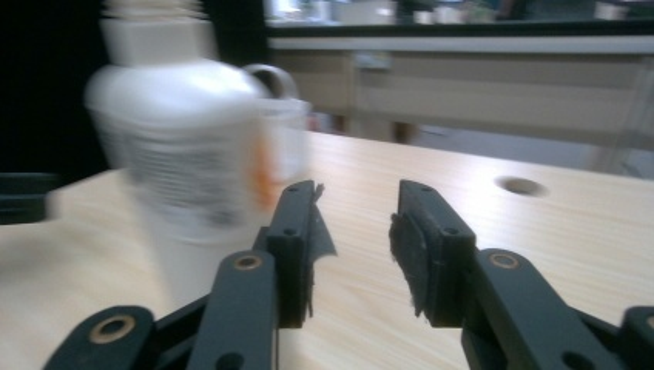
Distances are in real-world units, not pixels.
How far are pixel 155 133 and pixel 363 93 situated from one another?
5.655ft

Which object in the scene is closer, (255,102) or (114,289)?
(255,102)

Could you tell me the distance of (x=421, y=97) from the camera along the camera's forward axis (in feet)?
5.349

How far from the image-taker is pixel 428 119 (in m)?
1.664

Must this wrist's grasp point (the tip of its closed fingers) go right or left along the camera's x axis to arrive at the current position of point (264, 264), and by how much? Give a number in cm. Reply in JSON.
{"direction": "left", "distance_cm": 2.2}

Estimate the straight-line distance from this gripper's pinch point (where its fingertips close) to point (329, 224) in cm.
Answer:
25.1

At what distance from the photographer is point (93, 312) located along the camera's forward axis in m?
0.264

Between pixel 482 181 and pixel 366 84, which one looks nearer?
pixel 482 181

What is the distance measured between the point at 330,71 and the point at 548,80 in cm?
100.5

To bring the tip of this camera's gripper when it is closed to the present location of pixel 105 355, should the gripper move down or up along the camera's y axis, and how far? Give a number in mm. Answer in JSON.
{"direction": "down", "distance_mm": 19}

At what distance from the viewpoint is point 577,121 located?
135.0cm

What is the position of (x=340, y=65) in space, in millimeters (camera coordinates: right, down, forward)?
(73, -630, 1767)

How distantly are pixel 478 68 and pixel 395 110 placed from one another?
430mm

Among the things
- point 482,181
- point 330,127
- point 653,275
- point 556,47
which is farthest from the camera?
point 330,127

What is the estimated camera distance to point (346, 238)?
0.337 m

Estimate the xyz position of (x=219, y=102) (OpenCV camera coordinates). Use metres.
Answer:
(-0.043, -0.033, 0.136)

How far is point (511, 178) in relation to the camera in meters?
0.445

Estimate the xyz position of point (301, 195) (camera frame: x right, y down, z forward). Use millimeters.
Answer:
(-7, 3, 97)

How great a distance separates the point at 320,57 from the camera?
1800mm

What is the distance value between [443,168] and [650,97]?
4.167ft

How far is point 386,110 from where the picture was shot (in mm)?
1752

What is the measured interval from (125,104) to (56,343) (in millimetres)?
211

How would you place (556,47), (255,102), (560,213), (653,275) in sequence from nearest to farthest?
(255,102)
(653,275)
(560,213)
(556,47)

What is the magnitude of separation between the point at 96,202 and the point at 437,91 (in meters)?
1.490

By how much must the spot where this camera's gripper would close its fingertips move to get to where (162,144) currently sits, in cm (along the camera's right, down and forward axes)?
(-7.6, -2.3, 2.5)

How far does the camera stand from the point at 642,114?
4.054 ft
